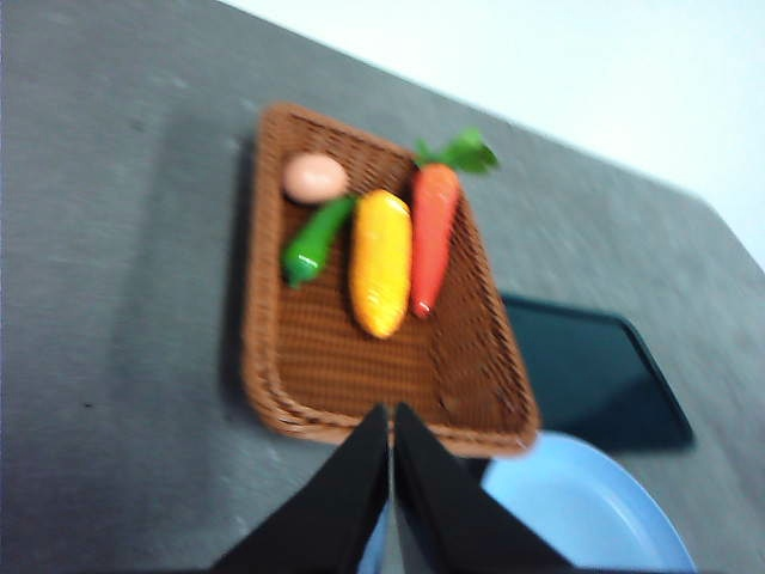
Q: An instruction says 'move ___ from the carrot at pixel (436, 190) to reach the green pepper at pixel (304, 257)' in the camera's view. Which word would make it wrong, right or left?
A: Right
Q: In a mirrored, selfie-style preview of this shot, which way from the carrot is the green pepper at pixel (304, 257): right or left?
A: Right
